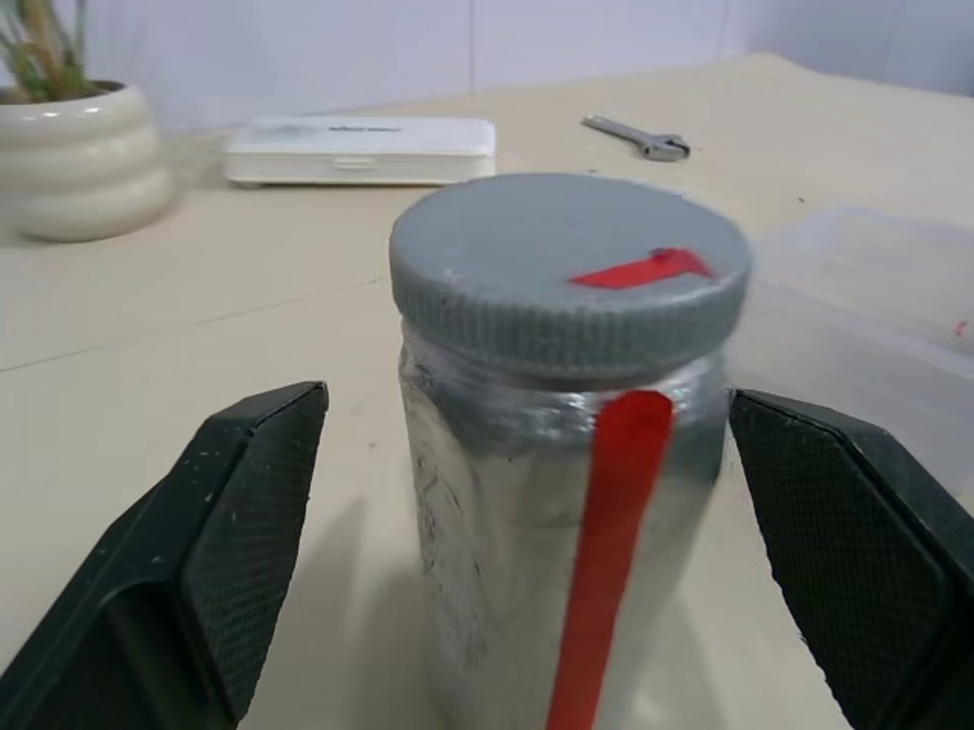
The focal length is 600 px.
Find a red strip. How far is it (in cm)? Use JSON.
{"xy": [667, 262], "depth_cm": 6.7}
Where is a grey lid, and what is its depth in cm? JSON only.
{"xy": [489, 251], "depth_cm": 7.0}
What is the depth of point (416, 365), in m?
0.072
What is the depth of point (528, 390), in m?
0.064
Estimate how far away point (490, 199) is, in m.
0.085
